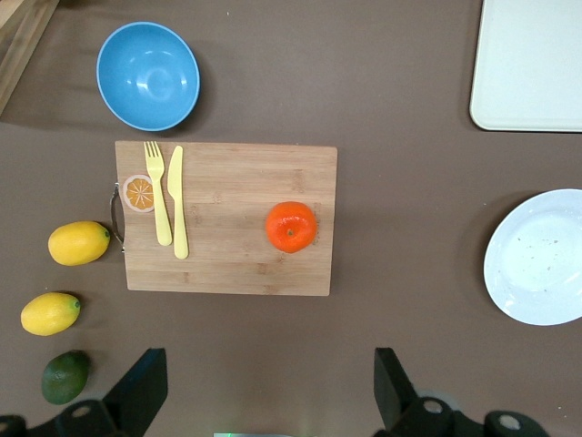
Q1. What is the distance between the camera and the dark green fruit near (65,376)?
A1. Approximately 55.6 centimetres.

Q2. In this image, which is closer: point (319,367) or point (237,151)?
A2. Point (237,151).

Q3. How much distance lies between the dark green fruit near (65,376) and point (525,259), point to point?
A3. Approximately 76.3 centimetres.

Q4. the camera and point (54,338) more than 100 centimetres apart? Reply YES or NO.
A4. NO.

